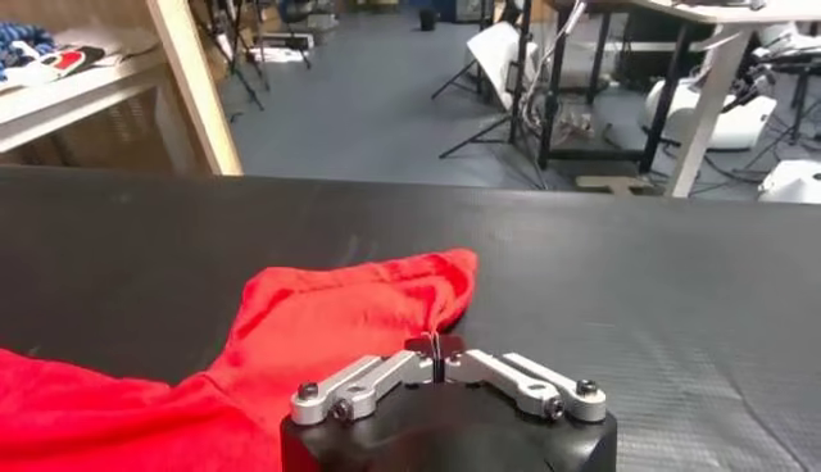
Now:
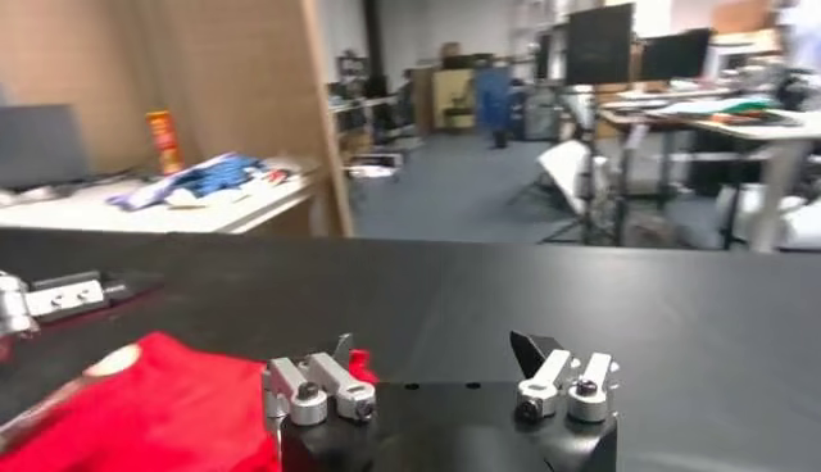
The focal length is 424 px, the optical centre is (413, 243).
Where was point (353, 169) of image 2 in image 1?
[256, 52]
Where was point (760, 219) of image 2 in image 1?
[697, 122]
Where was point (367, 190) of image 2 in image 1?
[272, 78]
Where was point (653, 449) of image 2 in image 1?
out of view
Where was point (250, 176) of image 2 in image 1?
[23, 56]
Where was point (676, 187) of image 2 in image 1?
[608, 81]
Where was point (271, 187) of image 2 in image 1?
[63, 76]
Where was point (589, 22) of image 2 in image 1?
out of view
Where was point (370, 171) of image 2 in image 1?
[277, 54]
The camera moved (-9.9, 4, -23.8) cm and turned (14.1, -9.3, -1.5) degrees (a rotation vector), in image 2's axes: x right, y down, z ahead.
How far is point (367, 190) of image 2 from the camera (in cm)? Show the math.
Match in image 1: (272, 78)
Lens distortion: small
Corrected for the turn = (272, 78) rotated by (-14.1, 9.3, 1.5) degrees = (354, 191)
Parallax in x = 354 - 367 = -13 px
Pixels from centre = 354 - 413 = -59 px
Depth = (focal length * move right - pixels from centre * move ahead) / parallax = (424 * (-9.9) - (-59) * (-23.8)) / (-13) = (-4197.6 - 1404.2) / (-13) = -5601.8 / (-13) = 430.9 cm
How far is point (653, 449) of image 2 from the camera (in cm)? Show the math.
Match in image 1: out of view, so can't triangulate
Depth: about 27.3 cm
